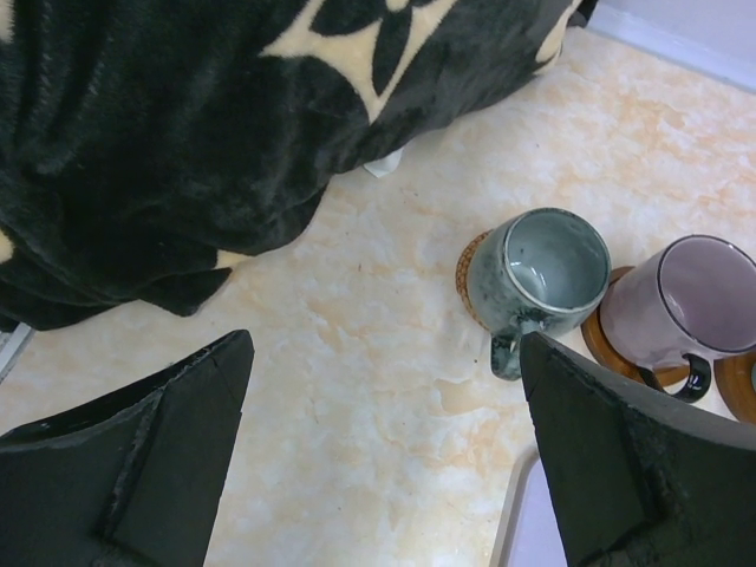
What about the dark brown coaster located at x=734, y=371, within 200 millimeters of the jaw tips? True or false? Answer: false
